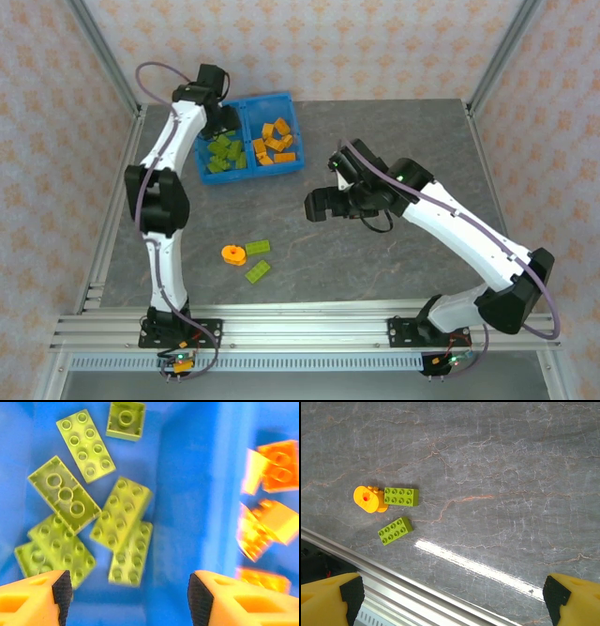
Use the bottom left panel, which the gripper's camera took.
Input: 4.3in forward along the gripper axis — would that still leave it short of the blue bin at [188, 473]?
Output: No
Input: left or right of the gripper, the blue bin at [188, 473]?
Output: Right
